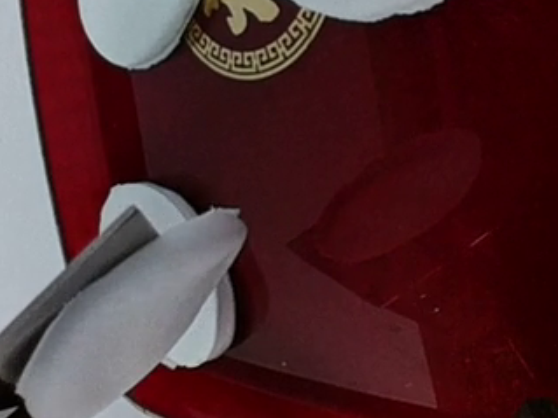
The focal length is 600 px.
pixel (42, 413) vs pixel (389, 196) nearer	pixel (42, 413)
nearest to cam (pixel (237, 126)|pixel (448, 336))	pixel (448, 336)
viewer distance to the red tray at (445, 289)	11.6 cm
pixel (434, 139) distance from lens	11.0 cm
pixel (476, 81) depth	10.2 cm
